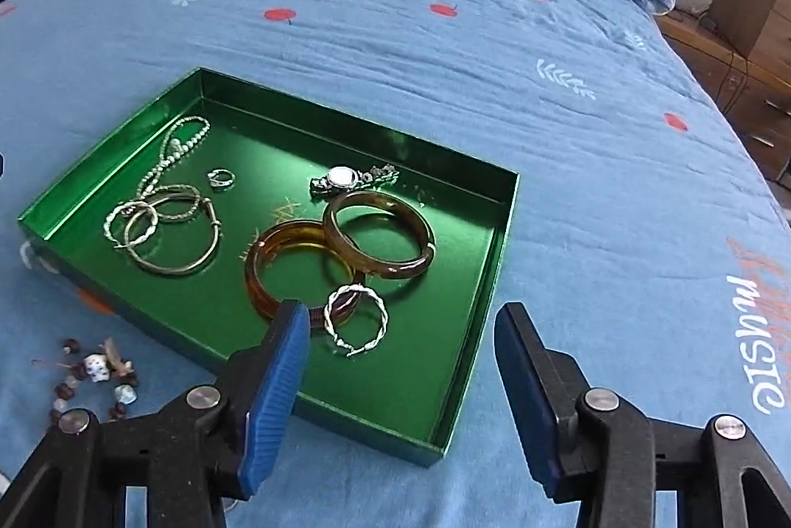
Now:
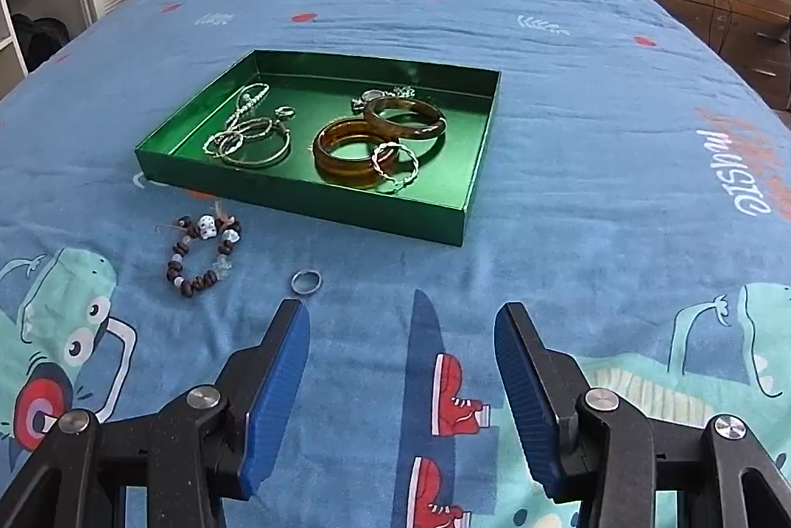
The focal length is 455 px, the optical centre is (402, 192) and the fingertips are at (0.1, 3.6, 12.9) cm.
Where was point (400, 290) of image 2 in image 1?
out of view
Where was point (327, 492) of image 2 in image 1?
out of view
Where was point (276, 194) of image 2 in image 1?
[188, 335]
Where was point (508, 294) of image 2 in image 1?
out of view
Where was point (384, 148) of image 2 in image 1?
[342, 293]
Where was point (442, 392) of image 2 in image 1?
out of view
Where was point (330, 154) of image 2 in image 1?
[267, 282]
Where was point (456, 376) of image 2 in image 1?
out of view
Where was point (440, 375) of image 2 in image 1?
out of view
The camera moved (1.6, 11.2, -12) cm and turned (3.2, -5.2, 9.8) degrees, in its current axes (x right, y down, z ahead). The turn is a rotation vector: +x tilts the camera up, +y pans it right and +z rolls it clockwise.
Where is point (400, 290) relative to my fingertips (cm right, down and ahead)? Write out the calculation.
Same point in image 1: out of view, so can't triangulate
Estimated depth ≈ 28.6 cm
Right of the camera = (x − centre x) × depth / focal length = (400 − 402) × 28.6 / 455 = -0.1 cm
Down from the camera = (y − centre y) × depth / focal length = (290 − 192) × 28.6 / 455 = 6.2 cm
From the fingertips = (right, down, depth) − fingertips = (-0.1, 6.2, 28.6) − (0.1, 3.6, 12.9) = (-0.2, 2.6, 15.7) cm
Would the fingertips close on that exact spot? no
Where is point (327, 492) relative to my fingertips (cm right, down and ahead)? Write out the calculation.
Same point in image 1: out of view, so can't triangulate
Estimated depth ≈ 19.3 cm
Right of the camera ≈ -3.8 cm
Down from the camera ≈ 15.3 cm
From the fingertips = (right, down, depth) − fingertips = (-3.8, 15.3, 19.3) − (0.1, 3.6, 12.9) = (-3.9, 11.7, 6.4) cm
Would the fingertips close on that exact spot? no
